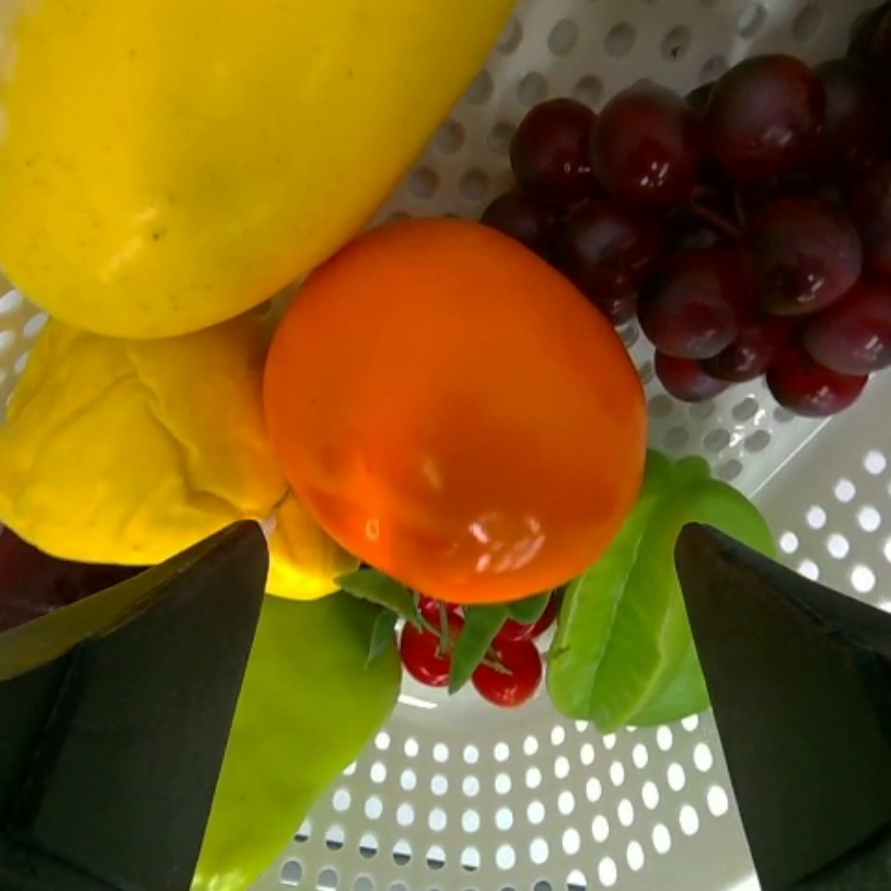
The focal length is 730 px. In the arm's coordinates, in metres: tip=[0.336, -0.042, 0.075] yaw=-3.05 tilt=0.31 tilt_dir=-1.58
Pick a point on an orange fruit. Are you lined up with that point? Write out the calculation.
Orange fruit: pixel (444, 407)
Going straight down, the gripper lands at: (476, 546)
Error right in the picture ≈ -0.006 m
Error up in the picture ≈ 0.033 m
Picture right, in the arm's axes = (cos(yaw), sin(yaw)) = (cos(-3.05), sin(-3.05)) = (-0.996, -0.091)
Picture up, in the arm's axes = (-sin(yaw), cos(yaw)) = (0.091, -0.996)
Move = error right × picture right + error up × picture up = -0.006 × (-0.996, -0.091) + 0.033 × (0.091, -0.996) = (0.009, -0.032) m
Target = tip + move = (0.336, -0.042) + (0.009, -0.032) = (0.345, -0.074) m
Length of the move = √(0.009² + (-0.032)²) = 0.033 m
Lined up (within 0.02 m)? 0.033 ≥ 0.02, so no
